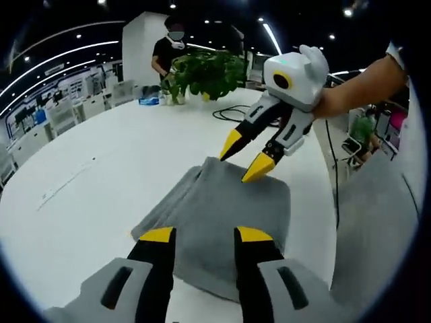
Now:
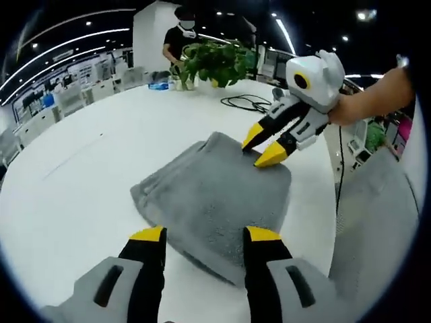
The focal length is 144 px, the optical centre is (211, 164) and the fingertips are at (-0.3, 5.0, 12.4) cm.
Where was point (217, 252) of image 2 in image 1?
[217, 274]
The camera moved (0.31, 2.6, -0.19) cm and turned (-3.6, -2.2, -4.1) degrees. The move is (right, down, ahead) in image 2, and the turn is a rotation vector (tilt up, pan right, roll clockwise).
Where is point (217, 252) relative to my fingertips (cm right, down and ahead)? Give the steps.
In image 1: (217, 274)
Lens distortion: too large to triangulate
Depth ≈ 13.1 cm
Right of the camera ≈ 0.7 cm
Down from the camera ≈ 9.3 cm
Offset = (right, down, depth) - fingertips = (0.7, 9.3, 13.1) - (-0.3, 5.0, 12.4) = (1.0, 4.3, 0.7) cm
Between the fingers? no
